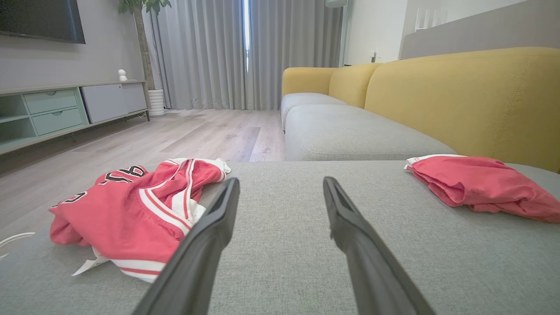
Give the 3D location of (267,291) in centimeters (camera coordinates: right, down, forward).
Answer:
(-1.2, 11.8, 20.0)

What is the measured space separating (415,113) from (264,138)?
4.293 ft

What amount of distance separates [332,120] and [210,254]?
1.01 metres

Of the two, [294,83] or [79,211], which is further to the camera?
[294,83]

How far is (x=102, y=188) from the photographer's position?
0.860ft

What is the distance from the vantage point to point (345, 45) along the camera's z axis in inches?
121.99

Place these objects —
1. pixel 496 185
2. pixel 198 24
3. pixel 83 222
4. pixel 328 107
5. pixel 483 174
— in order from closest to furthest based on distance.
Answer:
pixel 83 222 < pixel 496 185 < pixel 483 174 < pixel 328 107 < pixel 198 24

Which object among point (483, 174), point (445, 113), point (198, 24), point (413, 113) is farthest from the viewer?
point (198, 24)

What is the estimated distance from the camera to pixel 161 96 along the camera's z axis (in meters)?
2.99

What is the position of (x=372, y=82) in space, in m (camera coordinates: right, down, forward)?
(0.678, -0.620, 1.563)

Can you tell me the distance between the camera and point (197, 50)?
133.82 inches

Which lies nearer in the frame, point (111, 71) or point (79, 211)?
point (79, 211)

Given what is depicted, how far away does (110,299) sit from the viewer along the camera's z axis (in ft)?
0.63

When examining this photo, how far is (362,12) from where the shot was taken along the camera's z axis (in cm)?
248.1

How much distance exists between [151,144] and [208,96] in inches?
81.77

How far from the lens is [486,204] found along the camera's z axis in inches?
11.27

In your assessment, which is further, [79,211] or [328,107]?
[328,107]

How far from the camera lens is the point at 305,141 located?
79.7cm

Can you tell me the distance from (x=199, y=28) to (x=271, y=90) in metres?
1.45

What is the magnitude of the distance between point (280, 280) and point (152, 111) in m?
3.40

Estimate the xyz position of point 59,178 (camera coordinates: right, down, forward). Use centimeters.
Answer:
(-134.3, 7.0, 124.4)

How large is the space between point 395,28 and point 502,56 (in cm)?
142.4

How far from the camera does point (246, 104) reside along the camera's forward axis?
3.74 meters
